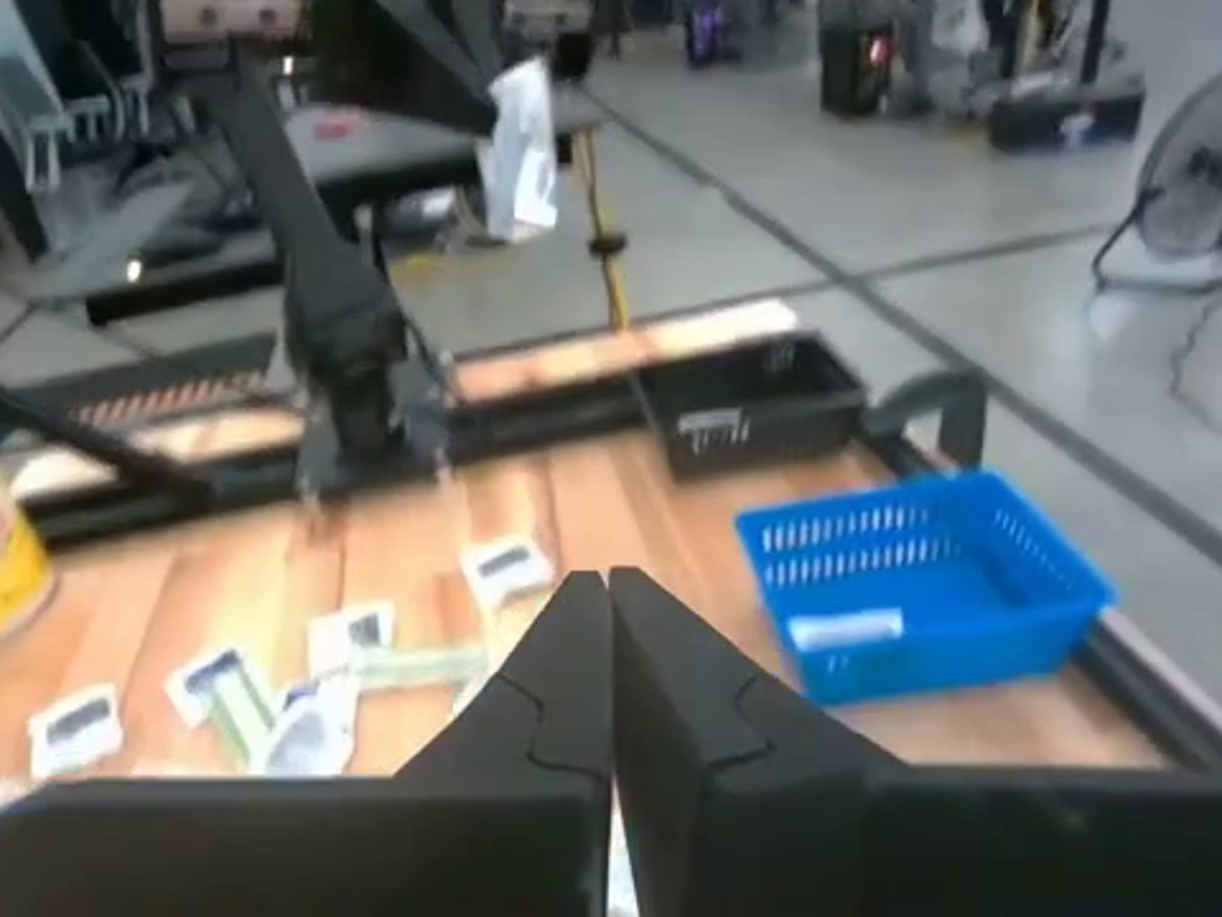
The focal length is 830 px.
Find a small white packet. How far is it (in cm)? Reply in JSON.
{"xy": [72, 729], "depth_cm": 48.7}
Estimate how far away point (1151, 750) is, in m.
0.368
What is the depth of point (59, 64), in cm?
485.3
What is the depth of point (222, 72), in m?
0.294
